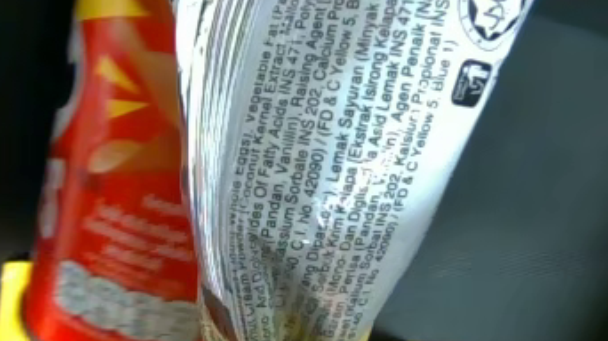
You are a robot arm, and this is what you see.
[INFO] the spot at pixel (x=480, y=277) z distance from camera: 6 in
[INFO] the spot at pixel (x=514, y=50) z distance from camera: 6 in
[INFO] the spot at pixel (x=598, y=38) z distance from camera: 6 in
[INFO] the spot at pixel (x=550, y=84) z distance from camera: 6 in
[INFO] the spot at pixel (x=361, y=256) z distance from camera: 3 in
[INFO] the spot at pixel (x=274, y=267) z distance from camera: 3 in
